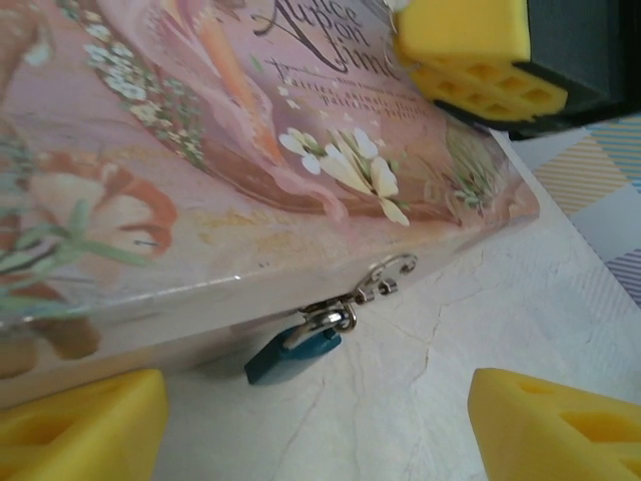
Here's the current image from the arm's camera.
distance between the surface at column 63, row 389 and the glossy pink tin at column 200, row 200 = 4.7 centimetres.
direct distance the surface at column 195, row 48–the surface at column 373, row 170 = 5.0 centimetres.
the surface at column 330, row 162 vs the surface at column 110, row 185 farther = The surface at column 330, row 162.
